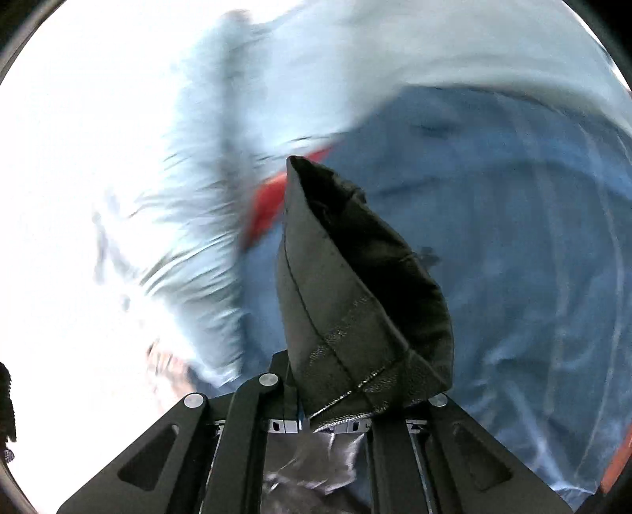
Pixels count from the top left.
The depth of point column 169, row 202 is 9 inches.
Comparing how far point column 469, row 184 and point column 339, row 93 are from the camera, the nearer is point column 469, row 184.
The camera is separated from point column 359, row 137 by 7 inches.
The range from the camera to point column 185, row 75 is 8 inches.
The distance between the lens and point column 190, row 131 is 9 inches.
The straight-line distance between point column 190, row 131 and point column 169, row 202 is 4 inches.
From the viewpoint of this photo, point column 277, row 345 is 9 inches away.
